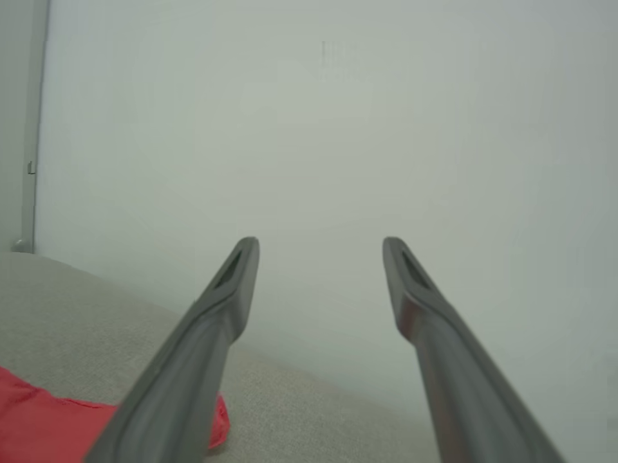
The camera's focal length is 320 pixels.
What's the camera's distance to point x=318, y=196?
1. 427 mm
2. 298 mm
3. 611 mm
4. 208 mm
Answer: 3
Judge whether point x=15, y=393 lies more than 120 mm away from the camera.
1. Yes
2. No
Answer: 1
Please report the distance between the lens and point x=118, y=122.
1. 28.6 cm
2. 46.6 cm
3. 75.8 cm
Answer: 3
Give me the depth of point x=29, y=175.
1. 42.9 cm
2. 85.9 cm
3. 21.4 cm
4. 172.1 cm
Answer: 2
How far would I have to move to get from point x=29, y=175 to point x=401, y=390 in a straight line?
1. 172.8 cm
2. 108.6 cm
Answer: 2
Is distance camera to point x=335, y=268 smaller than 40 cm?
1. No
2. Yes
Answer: 1
